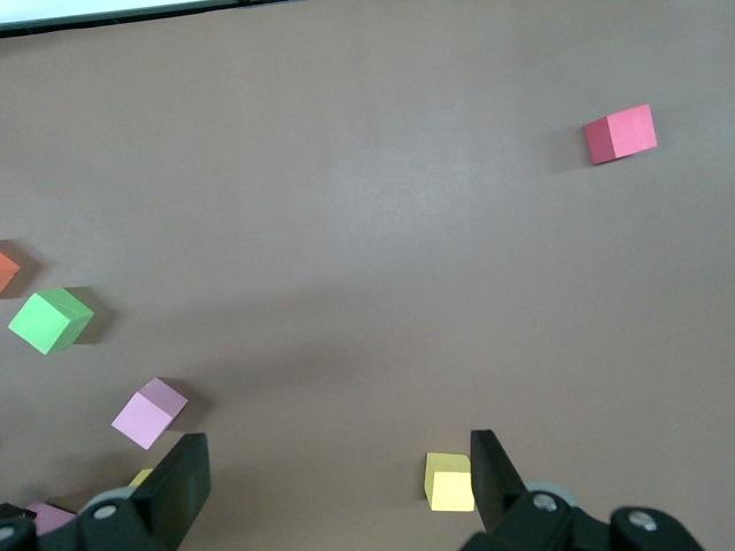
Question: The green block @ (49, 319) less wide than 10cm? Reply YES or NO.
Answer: YES.

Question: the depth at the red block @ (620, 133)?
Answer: Approximately 60.1cm.

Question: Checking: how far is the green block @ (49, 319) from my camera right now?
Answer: Approximately 58.3cm.

